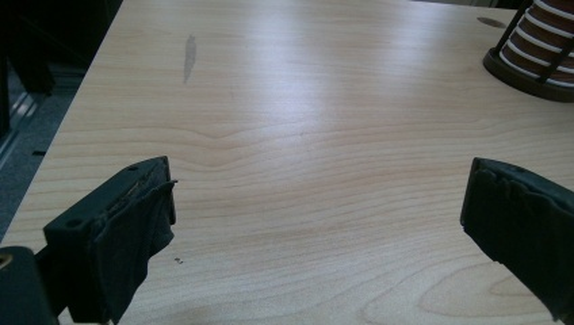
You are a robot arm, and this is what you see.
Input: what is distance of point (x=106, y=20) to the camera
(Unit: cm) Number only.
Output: 113.3
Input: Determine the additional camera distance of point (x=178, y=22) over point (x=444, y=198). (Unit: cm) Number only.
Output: 13.1
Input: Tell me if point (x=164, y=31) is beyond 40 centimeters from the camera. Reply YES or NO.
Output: NO
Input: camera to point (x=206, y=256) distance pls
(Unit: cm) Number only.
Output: 13.2
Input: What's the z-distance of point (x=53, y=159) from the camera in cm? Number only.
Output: 15.9
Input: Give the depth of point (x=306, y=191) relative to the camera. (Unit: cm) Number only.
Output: 16.7
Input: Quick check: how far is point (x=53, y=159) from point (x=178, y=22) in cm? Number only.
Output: 21.1
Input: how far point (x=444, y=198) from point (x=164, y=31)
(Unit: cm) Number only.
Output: 28.6
